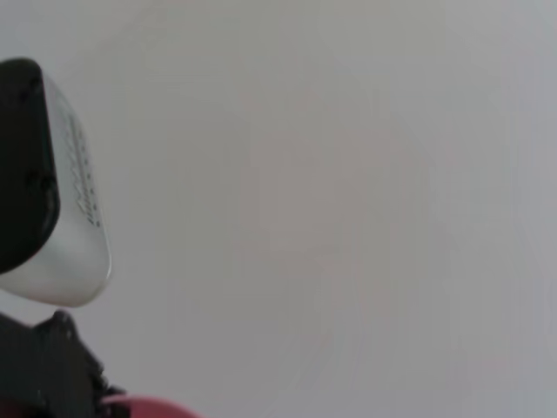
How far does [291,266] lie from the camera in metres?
0.531

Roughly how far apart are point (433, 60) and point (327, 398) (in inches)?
15.72

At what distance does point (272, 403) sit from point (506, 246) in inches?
10.78

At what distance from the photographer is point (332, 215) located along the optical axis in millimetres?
552

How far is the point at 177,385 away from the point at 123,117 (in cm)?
30.5

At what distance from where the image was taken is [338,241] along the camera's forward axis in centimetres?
54.0

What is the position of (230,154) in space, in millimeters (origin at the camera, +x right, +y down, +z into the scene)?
(-60, -62, 582)

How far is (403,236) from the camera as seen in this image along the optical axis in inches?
21.21

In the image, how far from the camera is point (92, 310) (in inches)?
20.68

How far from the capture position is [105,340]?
0.513 metres

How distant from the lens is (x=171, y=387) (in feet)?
1.621

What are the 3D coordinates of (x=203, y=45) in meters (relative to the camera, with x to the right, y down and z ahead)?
(-0.101, -0.204, 0.658)

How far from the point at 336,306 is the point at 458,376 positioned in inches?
4.98

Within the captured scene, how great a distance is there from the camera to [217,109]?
612 millimetres

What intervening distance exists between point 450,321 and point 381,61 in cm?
31.2

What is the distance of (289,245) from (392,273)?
10.7 cm

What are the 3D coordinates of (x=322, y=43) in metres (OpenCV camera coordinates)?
(0.046, -0.204, 0.647)

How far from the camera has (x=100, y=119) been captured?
606 mm
